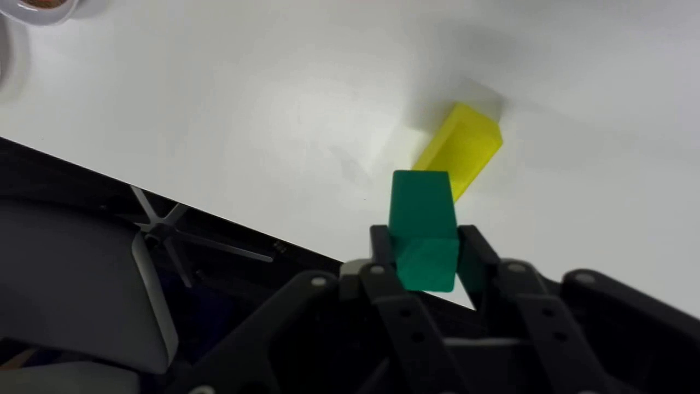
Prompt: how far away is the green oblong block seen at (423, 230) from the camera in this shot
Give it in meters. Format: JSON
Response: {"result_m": 0.168}

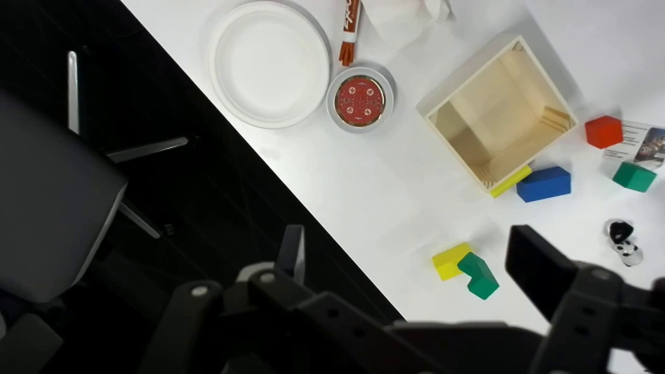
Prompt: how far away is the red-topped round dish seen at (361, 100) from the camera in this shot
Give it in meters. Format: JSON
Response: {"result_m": 0.494}

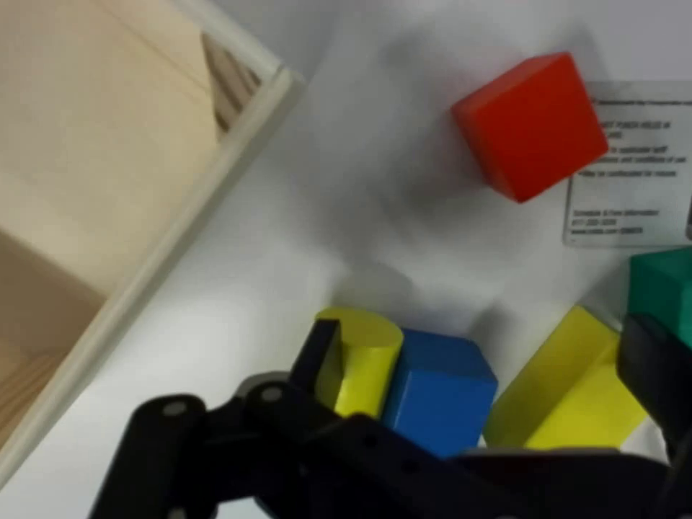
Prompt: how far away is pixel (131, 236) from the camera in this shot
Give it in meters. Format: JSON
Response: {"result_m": 0.169}

